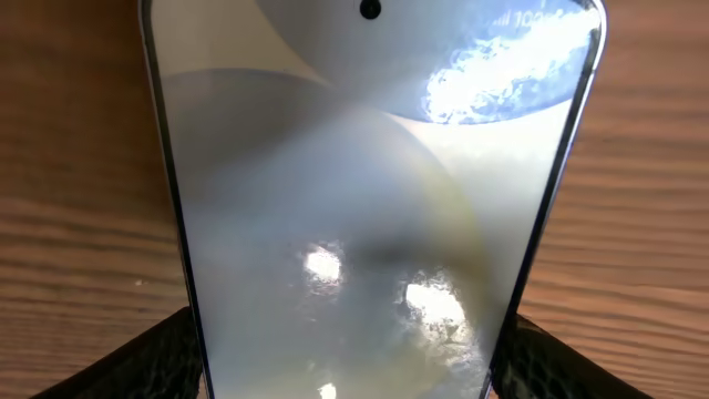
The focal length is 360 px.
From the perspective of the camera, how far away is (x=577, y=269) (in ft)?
0.40

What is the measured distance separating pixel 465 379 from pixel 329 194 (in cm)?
6.0

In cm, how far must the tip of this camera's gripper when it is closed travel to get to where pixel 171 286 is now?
5.7

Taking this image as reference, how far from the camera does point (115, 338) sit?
4.56 inches

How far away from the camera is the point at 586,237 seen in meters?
0.12

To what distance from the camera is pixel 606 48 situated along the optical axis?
9.0 cm

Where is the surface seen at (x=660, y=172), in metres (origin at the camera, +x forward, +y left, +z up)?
(0.108, -0.093, 0.009)

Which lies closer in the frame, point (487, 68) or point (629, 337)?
point (487, 68)

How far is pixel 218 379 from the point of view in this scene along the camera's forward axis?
91 mm

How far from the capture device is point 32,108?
0.269 feet

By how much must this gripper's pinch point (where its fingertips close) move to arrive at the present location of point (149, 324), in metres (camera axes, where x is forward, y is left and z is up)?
(0.020, 0.066, -0.006)

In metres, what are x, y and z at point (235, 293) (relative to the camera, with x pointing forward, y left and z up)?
(0.081, 0.027, -0.021)

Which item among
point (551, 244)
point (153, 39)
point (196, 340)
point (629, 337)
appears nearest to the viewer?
point (153, 39)

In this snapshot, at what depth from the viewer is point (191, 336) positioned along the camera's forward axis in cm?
8.4

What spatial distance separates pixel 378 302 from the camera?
0.08 meters

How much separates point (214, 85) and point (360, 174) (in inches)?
1.22

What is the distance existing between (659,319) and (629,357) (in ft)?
0.07

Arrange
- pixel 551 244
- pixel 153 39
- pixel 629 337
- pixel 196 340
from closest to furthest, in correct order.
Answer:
1. pixel 153 39
2. pixel 196 340
3. pixel 551 244
4. pixel 629 337

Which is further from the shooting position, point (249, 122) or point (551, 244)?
point (551, 244)

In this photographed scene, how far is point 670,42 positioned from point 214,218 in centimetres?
11.9

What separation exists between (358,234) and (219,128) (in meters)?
0.03

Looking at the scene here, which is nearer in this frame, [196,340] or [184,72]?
[184,72]

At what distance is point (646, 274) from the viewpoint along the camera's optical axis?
0.13m

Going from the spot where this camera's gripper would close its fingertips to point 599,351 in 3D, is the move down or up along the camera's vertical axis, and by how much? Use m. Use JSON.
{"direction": "down", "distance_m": 0.028}

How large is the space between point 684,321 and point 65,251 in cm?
21.9

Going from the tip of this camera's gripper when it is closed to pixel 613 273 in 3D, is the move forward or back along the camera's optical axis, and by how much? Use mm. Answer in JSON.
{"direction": "forward", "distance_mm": 30}

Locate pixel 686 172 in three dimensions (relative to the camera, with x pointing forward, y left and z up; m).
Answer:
(0.109, -0.102, 0.009)
